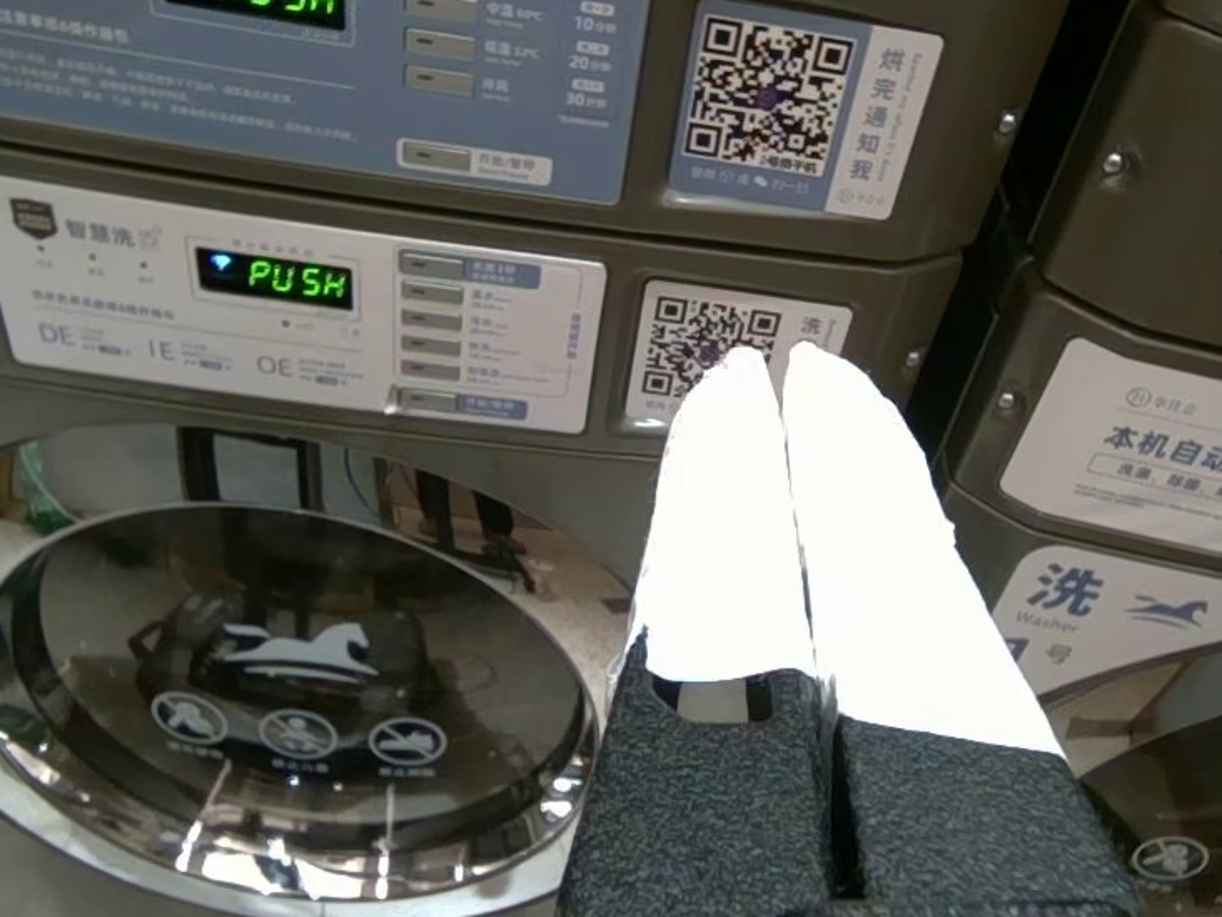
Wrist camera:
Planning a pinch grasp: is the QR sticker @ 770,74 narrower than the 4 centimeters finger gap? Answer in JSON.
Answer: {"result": false}
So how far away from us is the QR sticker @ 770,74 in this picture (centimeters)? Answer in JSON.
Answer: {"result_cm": 44.1}
